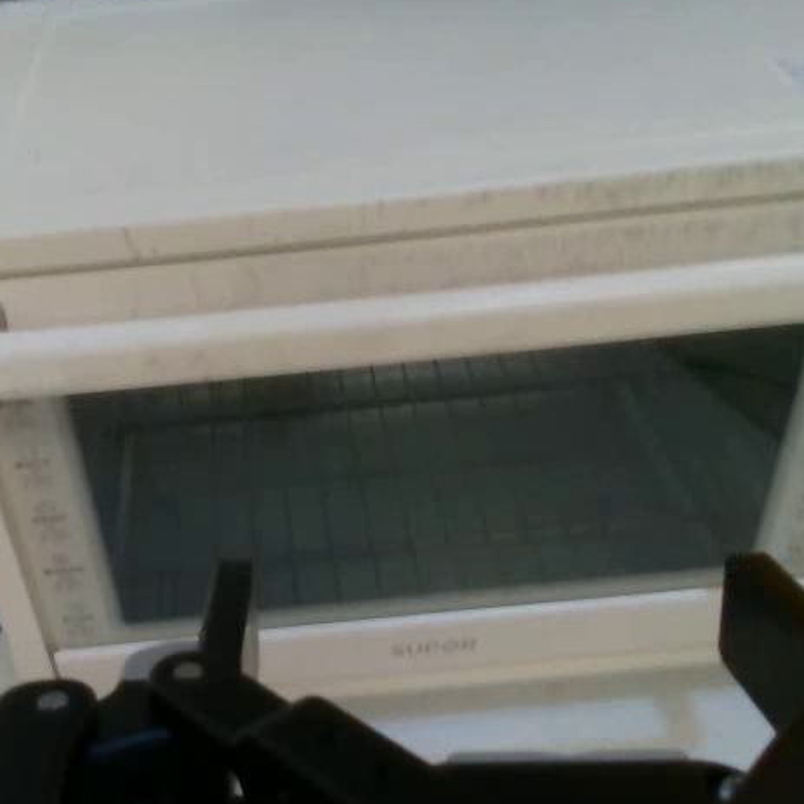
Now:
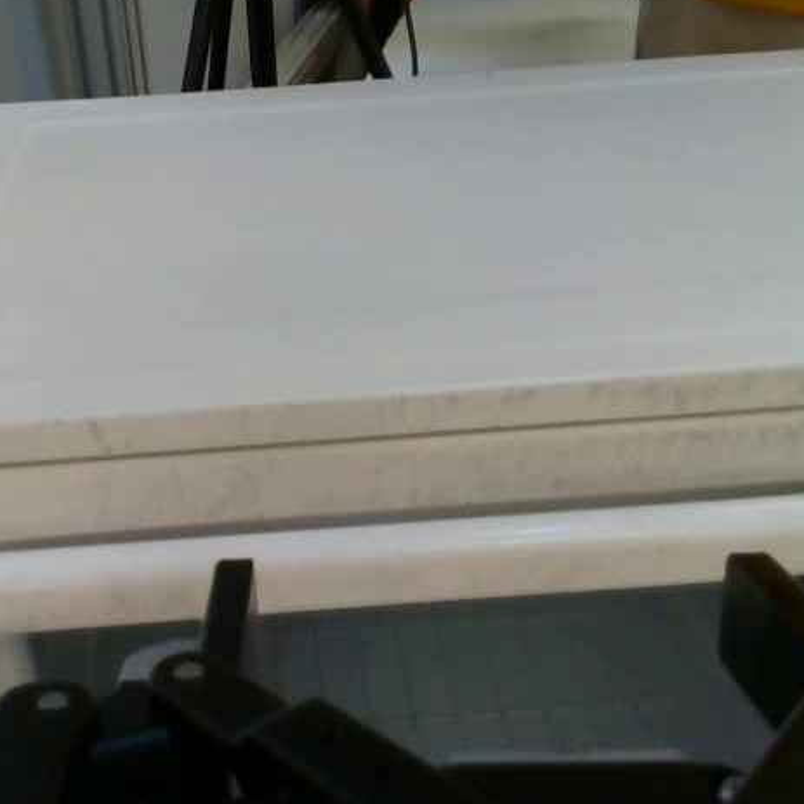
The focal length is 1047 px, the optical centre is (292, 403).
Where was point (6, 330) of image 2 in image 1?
[47, 168]
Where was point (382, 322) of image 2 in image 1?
[365, 149]
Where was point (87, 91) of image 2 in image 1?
hidden
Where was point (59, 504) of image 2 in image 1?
[99, 303]
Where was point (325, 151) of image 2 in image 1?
[318, 26]
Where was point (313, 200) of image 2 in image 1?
[307, 64]
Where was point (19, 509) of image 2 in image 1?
[66, 308]
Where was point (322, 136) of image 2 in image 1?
[315, 14]
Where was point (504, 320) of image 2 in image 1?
[469, 144]
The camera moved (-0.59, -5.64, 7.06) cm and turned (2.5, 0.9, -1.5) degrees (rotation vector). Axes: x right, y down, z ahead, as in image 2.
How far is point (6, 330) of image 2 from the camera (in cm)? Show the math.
In image 1: (47, 168)
Lens distortion: small
Corrected for the turn = (47, 168) rotated by (-2.5, -0.9, 1.5) degrees = (37, 208)
Shift in y = 208 - 330 = -122 px
Pixels from centre = 208 - 403 = -195 px
Depth = (focal length × move down - pixels from centre × move ahead) / shift = (1047 × (-5.64) - (-195) × 7.06) / (-122) = (-5905.08 - (-1376.7)) / (-122) = -4528.38 / (-122) = 37.1 cm
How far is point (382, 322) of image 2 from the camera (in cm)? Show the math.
In image 1: (365, 149)
Lens distortion: small
Corrected for the turn = (365, 149) rotated by (-2.5, -0.9, 1.5) degrees = (354, 199)
Shift in y = 199 - 322 = -123 px
Pixels from centre = 199 - 403 = -204 px
Depth = (focal length × move down - pixels from centre × move ahead) / shift = (1047 × (-5.64) - (-204) × 7.06) / (-123) = (-5905.08 - (-1440.24)) / (-123) = -4464.84 / (-123) = 36.3 cm
